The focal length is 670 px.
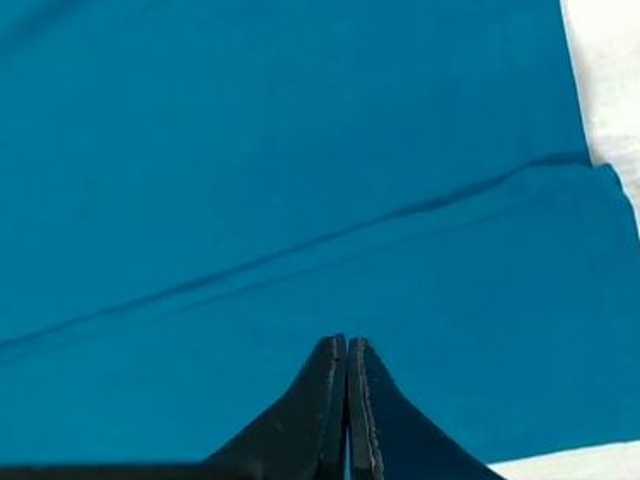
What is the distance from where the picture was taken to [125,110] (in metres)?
0.288

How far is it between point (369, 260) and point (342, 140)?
0.166 ft

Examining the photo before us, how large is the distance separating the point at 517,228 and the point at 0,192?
0.744ft

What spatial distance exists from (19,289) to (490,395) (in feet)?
0.729

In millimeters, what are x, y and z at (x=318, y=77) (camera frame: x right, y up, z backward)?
(0, 63, -267)

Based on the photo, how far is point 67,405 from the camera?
0.333 metres

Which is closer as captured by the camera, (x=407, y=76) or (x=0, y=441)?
(x=407, y=76)

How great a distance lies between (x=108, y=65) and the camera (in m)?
0.284

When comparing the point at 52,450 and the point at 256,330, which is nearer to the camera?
the point at 256,330

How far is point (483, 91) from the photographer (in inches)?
10.03

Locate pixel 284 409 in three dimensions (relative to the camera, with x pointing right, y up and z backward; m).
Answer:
(-0.005, -0.025, -0.100)

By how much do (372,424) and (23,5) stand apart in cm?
26.2

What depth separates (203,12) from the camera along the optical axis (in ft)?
0.886

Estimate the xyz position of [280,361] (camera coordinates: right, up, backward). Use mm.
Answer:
(-17, -55, -302)

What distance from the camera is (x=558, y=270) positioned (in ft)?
0.865

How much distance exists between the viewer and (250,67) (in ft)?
0.891

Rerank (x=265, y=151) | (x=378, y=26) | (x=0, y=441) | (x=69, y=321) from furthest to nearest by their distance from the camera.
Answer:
(x=0, y=441)
(x=69, y=321)
(x=265, y=151)
(x=378, y=26)

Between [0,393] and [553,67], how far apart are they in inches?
11.73

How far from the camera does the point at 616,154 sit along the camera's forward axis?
0.250 metres

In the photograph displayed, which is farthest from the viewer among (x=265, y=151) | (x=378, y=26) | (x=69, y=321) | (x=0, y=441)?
(x=0, y=441)

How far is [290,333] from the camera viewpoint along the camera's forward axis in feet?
0.975

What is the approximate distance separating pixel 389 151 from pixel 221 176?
0.072m
